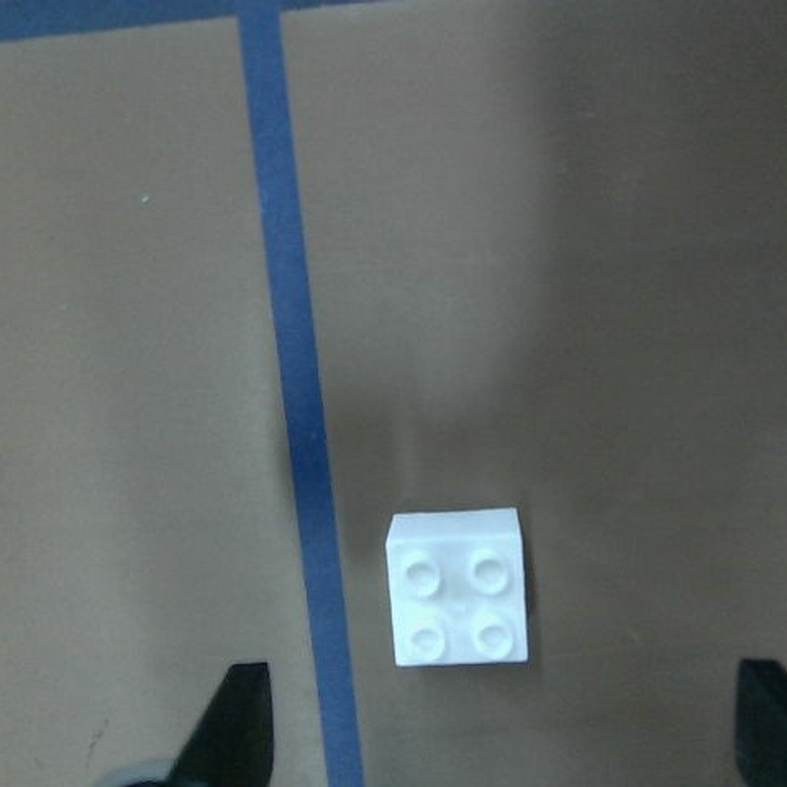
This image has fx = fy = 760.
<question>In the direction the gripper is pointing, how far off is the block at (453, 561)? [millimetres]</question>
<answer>Around 22mm.</answer>
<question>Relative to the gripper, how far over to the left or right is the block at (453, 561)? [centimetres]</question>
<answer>Left by 1.1cm.</answer>
